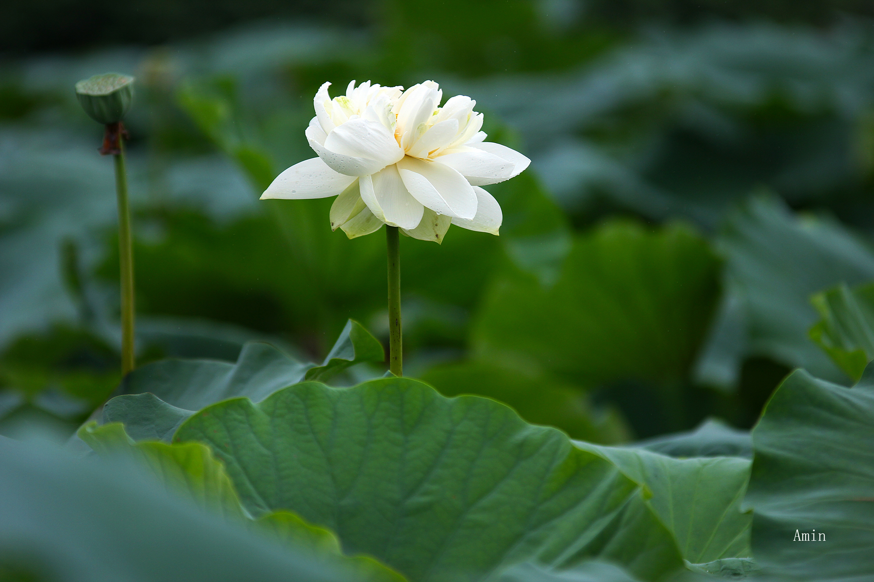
How far from the lotus seed pod at (106, 96) is the white lotus flower at (400, 162)?
1. 56.1 cm
2. 25.6 cm
-> 2
Report the depth value at the point at (366, 398).
1. 56.3 cm
2. 93.3 cm
-> 2
Please give distance of the lotus flower stem at (124, 258) from the wet petal at (308, 182).
1. 13.6 cm
2. 21.3 cm
-> 2
Depth of the white lotus flower at (400, 162) from the viewer?
1. 91.3 cm
2. 55.4 cm
-> 1
What is the distance between the camera and the lotus seed pod at (106, 96)?
1. 9.6 cm
2. 96.5 cm
3. 44.7 cm
4. 20.7 cm
-> 2
Say the depth of the point at (811, 454).
1. 98.0 cm
2. 23.9 cm
3. 48.4 cm
-> 1
